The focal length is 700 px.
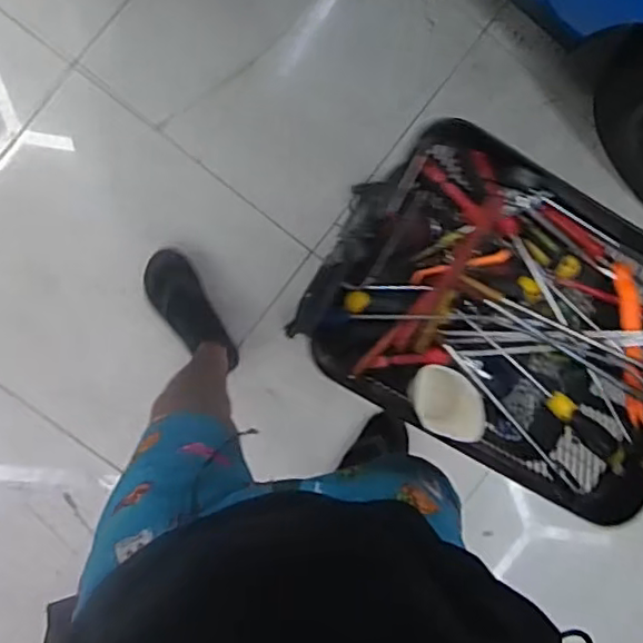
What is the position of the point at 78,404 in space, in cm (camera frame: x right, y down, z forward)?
(-50.8, 17.4, 152.6)

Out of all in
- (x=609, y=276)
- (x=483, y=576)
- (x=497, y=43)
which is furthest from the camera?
(x=497, y=43)

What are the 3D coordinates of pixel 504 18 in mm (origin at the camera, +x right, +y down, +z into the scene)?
(389, -645, 1444)

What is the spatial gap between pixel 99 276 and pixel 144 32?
52.3cm

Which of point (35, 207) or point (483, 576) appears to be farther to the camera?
point (35, 207)

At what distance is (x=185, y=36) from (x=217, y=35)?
0.223ft

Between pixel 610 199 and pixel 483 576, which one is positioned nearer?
pixel 483 576

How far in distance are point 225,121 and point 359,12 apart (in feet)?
1.231

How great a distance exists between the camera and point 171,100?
151.2cm

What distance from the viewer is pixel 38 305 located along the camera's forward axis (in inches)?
59.84

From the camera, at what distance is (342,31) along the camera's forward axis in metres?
1.508

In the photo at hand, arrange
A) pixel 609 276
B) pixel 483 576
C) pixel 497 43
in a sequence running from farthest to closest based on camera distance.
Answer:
pixel 497 43, pixel 609 276, pixel 483 576

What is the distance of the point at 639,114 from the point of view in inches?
47.90

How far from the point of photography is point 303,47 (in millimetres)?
1517

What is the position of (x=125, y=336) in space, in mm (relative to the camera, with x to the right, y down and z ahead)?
(-414, 31, 1530)

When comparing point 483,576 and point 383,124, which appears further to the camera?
point 383,124

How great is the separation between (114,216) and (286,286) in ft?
1.320

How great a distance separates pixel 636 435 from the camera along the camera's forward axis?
2.597 feet

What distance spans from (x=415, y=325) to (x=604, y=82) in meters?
0.793

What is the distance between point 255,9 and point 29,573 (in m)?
1.277

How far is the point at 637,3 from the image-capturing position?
51.68 inches

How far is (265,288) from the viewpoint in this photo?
1.471 metres

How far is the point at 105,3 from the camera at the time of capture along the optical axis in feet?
4.887
